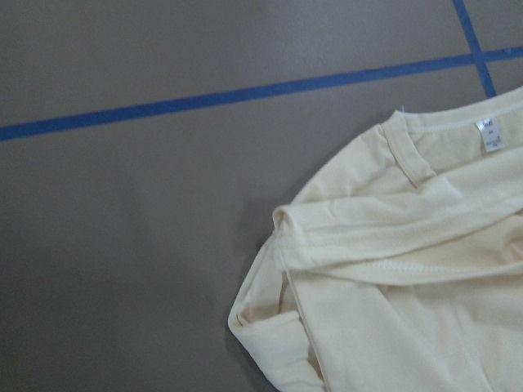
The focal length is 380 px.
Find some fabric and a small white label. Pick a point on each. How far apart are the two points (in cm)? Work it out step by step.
Fabric: pixel (382, 285), depth ≈ 25.4 cm
Small white label: pixel (489, 128), depth ≈ 29.9 cm
Offset across the image ≈ 15.0 cm
Depth offset = 29.9 - 25.4 = 4.5 cm
Total distance = √(offset across the image² + depth offset²) = √(15.0² + 4.5²) = 15.7 cm
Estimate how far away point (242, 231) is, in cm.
26.0
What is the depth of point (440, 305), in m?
0.259
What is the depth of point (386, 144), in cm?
27.8
